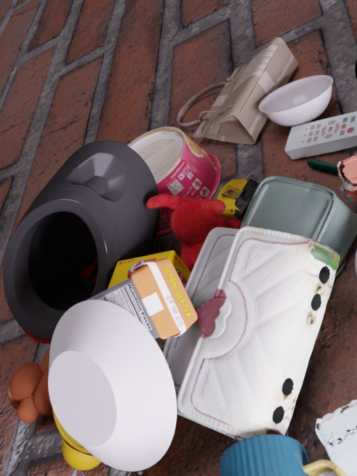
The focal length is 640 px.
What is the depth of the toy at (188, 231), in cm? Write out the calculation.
Endpoints: (148, 199), (197, 257)
Real span ≈ 9.4 cm
Apparent span = sqrt((197 - 148)^2 + (257 - 199)^2) = 76 px
Depth = focal length * real span / apparent span = 640 * 9.4 / 76 = 79.2 cm
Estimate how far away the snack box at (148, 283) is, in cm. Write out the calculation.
Endpoints: (118, 261), (184, 333)
Real span ≈ 11.4 cm
Apparent span = sqrt((184 - 118)^2 + (333 - 261)^2) = 98 px
Depth = focal length * real span / apparent span = 640 * 11.4 / 98 = 74.4 cm
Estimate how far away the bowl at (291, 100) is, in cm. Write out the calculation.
Endpoints: (258, 108), (333, 83)
Real span ≈ 11.2 cm
Apparent span = sqrt((333 - 258)^2 + (108 - 83)^2) = 79 px
Depth = focal length * real span / apparent span = 640 * 11.2 / 79 = 90.7 cm
